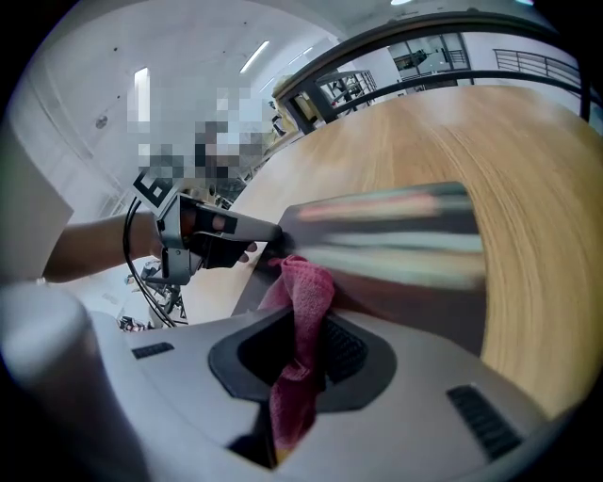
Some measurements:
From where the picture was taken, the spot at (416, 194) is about 11.8 cm away.
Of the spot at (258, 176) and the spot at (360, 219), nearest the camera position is the spot at (360, 219).
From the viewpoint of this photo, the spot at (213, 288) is 24.4 cm away.
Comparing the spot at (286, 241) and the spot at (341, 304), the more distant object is the spot at (286, 241).
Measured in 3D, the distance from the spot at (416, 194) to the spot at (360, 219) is 6.5 cm.
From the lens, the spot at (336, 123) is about 42.5 cm away.
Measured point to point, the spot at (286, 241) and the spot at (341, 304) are 11.4 cm apart.
